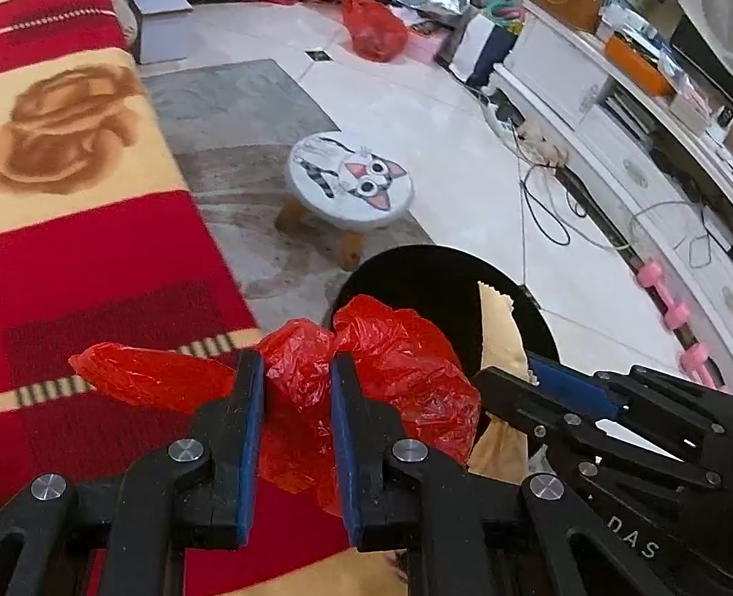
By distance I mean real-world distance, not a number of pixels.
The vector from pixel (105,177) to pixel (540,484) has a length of thirty-five centimetres.
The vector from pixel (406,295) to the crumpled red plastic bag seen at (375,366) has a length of twenty-eight centimetres.
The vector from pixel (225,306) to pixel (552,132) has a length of one hundred fifty-four centimetres.
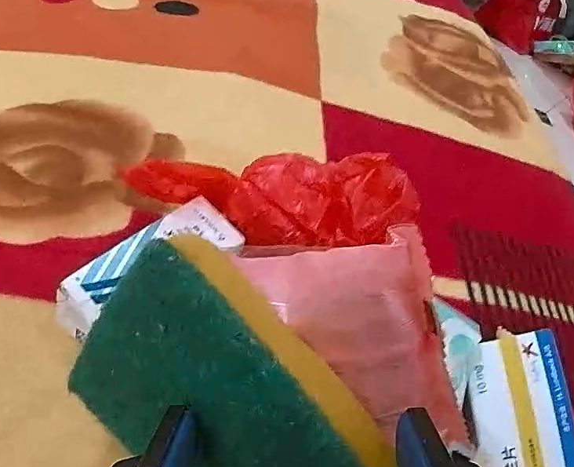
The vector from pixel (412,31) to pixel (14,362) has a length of forty-three centimetres.
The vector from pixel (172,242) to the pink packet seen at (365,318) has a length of five centimetres.
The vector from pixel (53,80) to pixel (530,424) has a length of thirty-one centimetres.
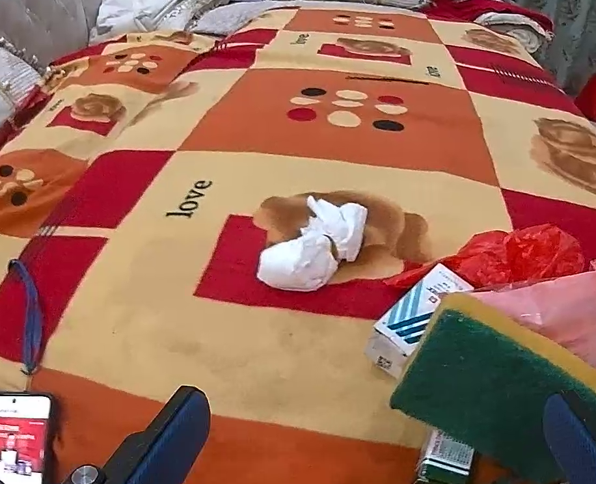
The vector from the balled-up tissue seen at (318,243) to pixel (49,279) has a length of twenty-three centimetres.
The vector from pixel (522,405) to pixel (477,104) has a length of forty-seven centimetres.
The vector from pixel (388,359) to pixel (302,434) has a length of six centimetres.
